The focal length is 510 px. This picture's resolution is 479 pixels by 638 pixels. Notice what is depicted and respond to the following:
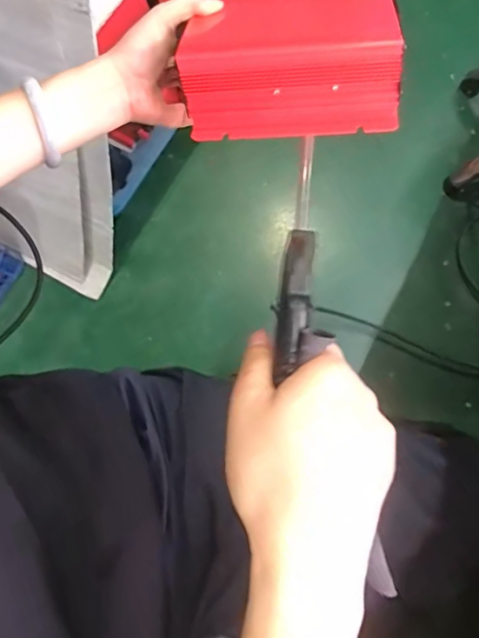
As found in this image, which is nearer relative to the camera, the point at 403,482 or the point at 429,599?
the point at 403,482

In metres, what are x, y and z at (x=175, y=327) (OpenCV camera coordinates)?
(-0.131, 0.007, 1.078)

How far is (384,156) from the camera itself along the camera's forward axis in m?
1.14

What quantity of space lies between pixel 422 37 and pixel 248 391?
3.898 ft

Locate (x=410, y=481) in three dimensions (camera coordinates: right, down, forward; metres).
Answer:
(0.163, 0.147, 0.514)

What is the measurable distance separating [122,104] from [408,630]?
39.05 inches

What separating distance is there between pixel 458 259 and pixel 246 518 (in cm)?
93.8

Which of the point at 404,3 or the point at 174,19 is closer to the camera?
the point at 174,19

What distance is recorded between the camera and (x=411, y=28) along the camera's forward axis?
1113 mm

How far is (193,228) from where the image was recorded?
1.11 meters

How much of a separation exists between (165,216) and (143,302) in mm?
196

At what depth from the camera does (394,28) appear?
33.9 centimetres

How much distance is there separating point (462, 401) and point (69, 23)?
0.92 meters

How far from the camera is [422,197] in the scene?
108.7 centimetres

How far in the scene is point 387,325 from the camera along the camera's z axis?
3.398 feet

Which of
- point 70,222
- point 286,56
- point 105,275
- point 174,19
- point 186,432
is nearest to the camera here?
point 286,56

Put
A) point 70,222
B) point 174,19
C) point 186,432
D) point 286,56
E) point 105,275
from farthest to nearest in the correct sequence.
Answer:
point 105,275, point 70,222, point 186,432, point 174,19, point 286,56

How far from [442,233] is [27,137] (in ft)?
2.97

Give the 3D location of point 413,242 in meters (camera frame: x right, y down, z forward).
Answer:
(0.375, -0.170, 1.073)

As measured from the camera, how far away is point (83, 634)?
1.042ft

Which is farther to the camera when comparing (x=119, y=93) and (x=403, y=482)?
(x=403, y=482)

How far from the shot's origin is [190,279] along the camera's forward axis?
43.13 inches

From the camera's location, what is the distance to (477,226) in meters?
1.04
